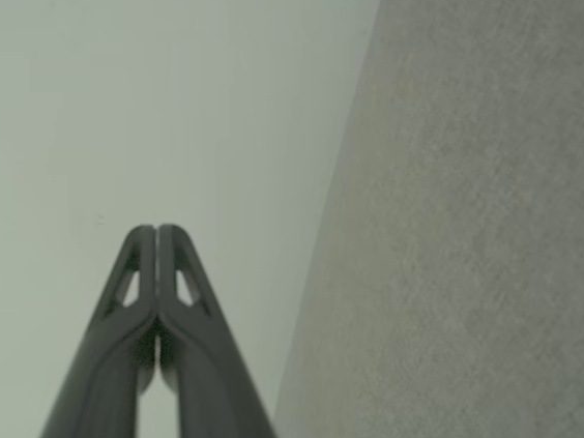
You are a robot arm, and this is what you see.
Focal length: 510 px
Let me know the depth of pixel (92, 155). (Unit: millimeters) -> 540 millimetres
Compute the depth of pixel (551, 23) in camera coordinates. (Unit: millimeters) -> 198 millimetres
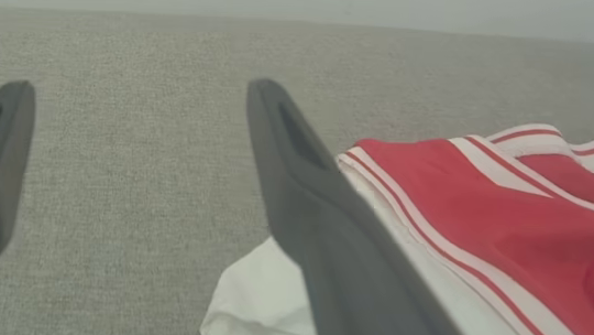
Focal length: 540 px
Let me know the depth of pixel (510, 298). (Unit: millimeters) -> 272 millimetres
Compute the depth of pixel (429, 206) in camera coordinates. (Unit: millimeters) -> 300 millimetres
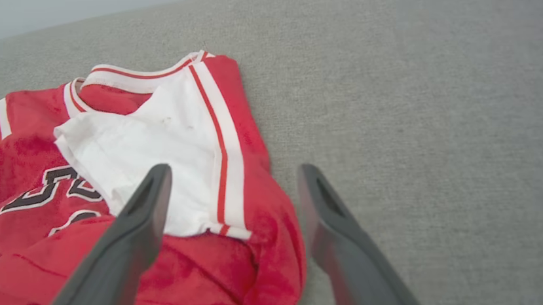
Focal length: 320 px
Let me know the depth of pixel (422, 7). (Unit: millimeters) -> 309 millimetres
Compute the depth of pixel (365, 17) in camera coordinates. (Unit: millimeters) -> 308 millimetres
